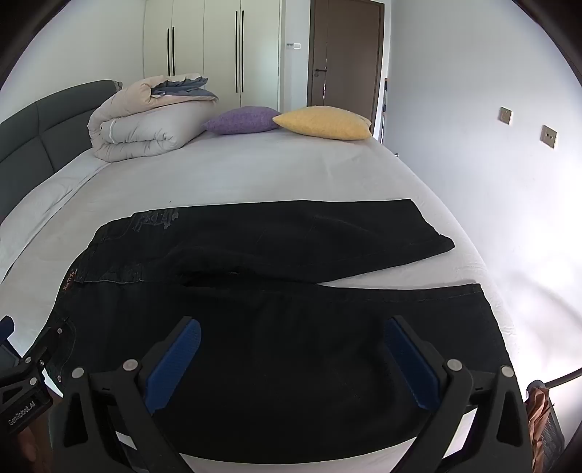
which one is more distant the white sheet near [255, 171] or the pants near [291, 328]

It would be the white sheet.

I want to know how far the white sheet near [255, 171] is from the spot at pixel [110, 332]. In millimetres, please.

Estimated: 568 millimetres.

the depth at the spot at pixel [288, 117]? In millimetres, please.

Around 893 millimetres.

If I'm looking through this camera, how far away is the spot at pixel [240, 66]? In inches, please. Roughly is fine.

Maybe 72 inches.

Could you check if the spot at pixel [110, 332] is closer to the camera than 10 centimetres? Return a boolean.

false

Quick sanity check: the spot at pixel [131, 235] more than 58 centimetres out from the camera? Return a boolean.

false

